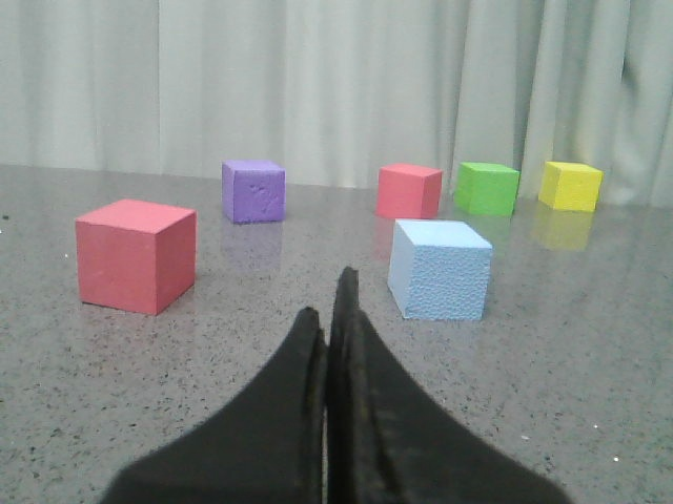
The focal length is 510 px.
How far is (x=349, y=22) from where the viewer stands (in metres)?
0.724

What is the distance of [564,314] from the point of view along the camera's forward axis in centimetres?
41.3

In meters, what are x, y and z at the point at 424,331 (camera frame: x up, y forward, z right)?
(-0.073, 0.369, 0.062)

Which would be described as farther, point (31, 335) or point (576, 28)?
point (576, 28)

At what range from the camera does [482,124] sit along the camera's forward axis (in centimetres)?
76.6

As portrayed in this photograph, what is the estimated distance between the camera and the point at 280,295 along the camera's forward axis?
0.405 metres

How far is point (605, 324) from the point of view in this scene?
15.75 inches

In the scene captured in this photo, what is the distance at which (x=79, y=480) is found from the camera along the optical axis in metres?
0.219

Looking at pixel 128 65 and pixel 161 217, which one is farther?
pixel 128 65

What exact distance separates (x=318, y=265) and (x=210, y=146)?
0.369 meters

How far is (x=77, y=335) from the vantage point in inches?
12.91

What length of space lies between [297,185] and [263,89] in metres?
0.146

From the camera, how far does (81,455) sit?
0.764 feet

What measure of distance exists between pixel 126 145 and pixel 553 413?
0.671m

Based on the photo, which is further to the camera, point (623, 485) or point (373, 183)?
point (373, 183)

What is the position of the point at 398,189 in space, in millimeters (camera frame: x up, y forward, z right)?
(48, 625, 74)

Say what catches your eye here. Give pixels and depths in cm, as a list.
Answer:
- larger red cube (135,254): 34.9 cm

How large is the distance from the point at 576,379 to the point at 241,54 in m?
0.600
